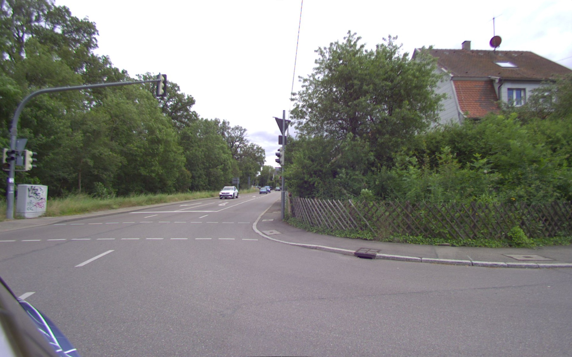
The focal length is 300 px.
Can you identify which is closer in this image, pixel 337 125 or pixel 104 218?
pixel 337 125

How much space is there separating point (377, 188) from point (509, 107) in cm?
1289

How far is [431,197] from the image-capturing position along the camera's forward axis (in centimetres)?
893

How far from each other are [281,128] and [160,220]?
6.95 meters

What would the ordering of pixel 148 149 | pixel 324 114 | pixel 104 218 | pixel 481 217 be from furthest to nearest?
pixel 148 149 → pixel 104 218 → pixel 324 114 → pixel 481 217

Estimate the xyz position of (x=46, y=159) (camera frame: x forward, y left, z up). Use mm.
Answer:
(18791, 14894, 1097)

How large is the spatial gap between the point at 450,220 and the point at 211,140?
160 ft

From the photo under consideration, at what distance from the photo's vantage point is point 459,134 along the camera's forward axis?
39.3ft

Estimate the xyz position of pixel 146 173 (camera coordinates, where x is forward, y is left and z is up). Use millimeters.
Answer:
(33534, 15221, 439)

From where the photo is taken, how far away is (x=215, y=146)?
179 ft

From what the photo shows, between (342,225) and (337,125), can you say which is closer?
(342,225)

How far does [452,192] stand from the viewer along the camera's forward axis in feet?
28.7

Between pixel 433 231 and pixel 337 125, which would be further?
pixel 337 125

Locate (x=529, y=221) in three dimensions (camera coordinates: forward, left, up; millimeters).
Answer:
(7517, -6276, -1087)

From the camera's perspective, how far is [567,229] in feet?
24.8

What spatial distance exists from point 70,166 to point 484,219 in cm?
2841

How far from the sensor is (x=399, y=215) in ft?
27.0

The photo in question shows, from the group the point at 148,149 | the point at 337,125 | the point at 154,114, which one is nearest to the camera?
the point at 337,125

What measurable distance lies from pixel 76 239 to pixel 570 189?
46.8 ft

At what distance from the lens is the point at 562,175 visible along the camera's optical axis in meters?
8.75

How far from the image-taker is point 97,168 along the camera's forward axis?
25.0m

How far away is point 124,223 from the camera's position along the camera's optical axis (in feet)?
41.3

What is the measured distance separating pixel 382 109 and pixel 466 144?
403 cm
